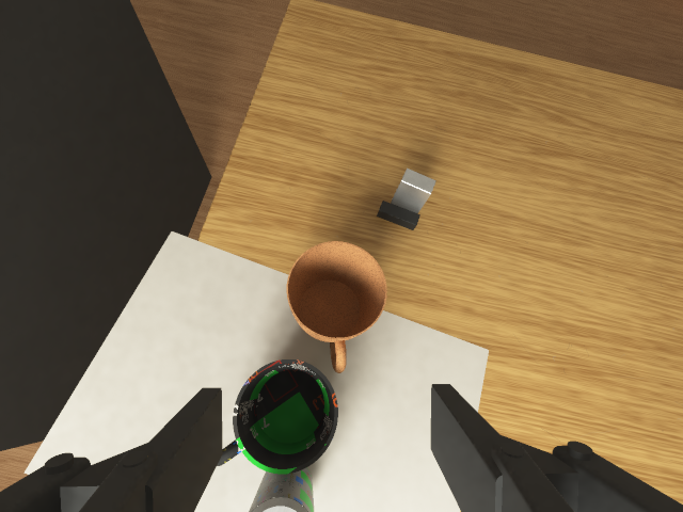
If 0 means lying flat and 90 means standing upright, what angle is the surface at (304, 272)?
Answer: 85 degrees
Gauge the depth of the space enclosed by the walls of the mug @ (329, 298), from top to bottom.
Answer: 106 millimeters
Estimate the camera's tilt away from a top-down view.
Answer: 21 degrees
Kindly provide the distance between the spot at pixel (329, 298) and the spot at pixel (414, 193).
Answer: 175 millimeters
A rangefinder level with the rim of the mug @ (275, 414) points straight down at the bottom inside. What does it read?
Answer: 92 millimeters
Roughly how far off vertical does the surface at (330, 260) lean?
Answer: 5 degrees
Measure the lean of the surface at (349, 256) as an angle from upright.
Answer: 3 degrees
